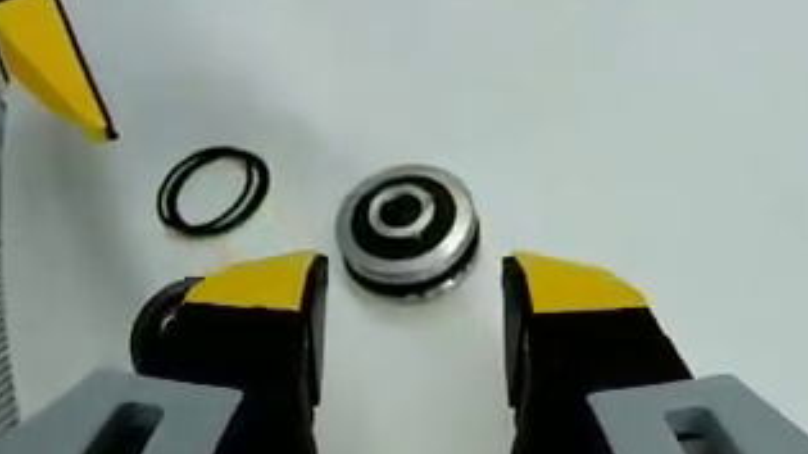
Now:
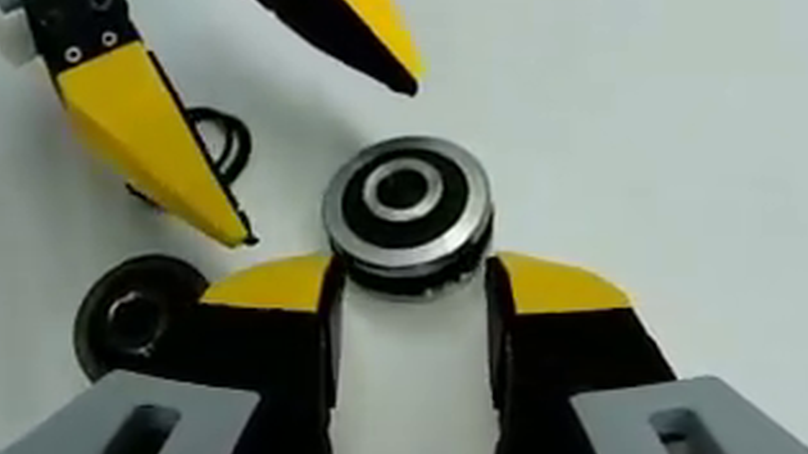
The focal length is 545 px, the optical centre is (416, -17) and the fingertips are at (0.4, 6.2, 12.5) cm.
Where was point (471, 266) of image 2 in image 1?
[459, 274]
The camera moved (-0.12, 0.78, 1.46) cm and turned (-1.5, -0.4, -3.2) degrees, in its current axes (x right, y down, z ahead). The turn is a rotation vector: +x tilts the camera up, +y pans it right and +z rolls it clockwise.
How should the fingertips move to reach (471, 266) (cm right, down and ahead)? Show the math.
Match in image 1: (459, 274)
Lens distortion: too large to triangulate
Estimated depth ≈ 11.9 cm
Right of the camera ≈ 1.3 cm
Down from the camera ≈ 6.8 cm
From the fingertips = (right, down, depth) - fingertips = (1.3, 6.8, 11.9) - (0.4, 6.2, 12.5) = (0.9, 0.6, -0.6) cm
Between the fingers? yes
